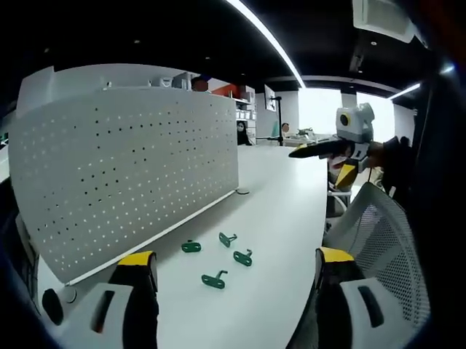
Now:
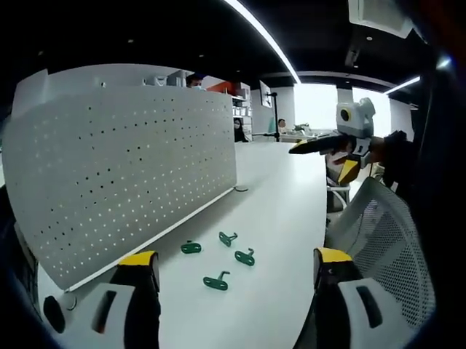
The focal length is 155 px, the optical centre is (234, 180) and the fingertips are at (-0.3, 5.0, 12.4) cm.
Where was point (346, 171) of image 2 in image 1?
[344, 175]
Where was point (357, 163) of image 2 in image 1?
[354, 168]
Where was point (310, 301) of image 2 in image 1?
[305, 302]
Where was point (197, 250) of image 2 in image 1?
[197, 249]
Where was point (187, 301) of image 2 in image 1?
[185, 298]
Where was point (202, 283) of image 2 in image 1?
[200, 281]
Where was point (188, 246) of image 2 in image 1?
[189, 245]
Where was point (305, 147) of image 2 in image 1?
[305, 151]
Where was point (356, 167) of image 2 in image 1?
[353, 171]
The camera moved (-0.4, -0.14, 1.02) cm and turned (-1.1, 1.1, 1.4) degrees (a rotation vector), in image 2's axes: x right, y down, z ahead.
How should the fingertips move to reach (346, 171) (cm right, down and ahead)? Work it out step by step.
In image 1: (344, 175)
Lens distortion: too large to triangulate
Estimated depth: about 18.7 cm
Right of the camera: about 16.9 cm
Down from the camera: about -1.4 cm
From the fingertips = (right, down, depth) - fingertips = (16.9, -1.4, 18.7) - (-0.3, 5.0, 12.4) = (17.2, -6.4, 6.3) cm
Between the fingers? no
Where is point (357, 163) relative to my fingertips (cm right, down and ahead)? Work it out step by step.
In image 1: (354, 168)
Lens distortion: too large to triangulate
Estimated depth: about 18.9 cm
Right of the camera: about 19.6 cm
Down from the camera: about -2.6 cm
From the fingertips = (right, down, depth) - fingertips = (19.6, -2.6, 18.9) - (-0.3, 5.0, 12.4) = (19.9, -7.6, 6.5) cm
Between the fingers? no
